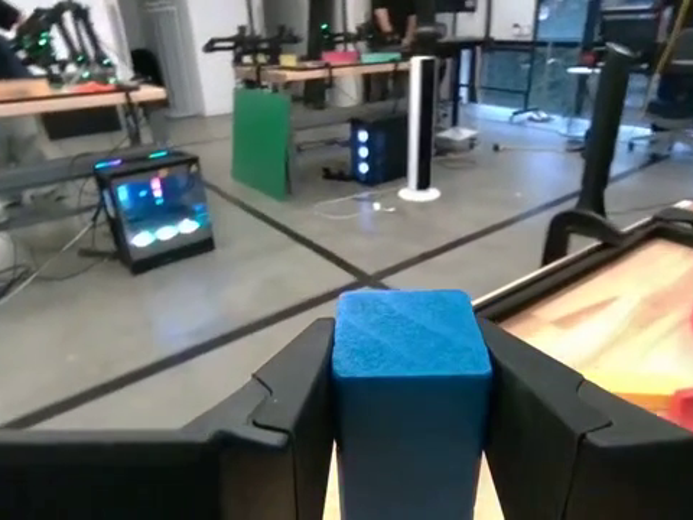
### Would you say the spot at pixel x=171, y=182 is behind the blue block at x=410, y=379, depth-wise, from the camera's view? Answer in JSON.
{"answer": true}

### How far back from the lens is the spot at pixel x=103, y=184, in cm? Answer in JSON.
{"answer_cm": 224.6}

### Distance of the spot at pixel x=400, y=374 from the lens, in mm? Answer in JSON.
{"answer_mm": 82}

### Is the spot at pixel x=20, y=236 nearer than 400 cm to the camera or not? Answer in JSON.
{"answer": true}

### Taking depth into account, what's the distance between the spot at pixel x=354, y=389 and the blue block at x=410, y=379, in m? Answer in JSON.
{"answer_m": 0.010}

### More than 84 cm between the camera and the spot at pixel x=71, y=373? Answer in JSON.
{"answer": true}

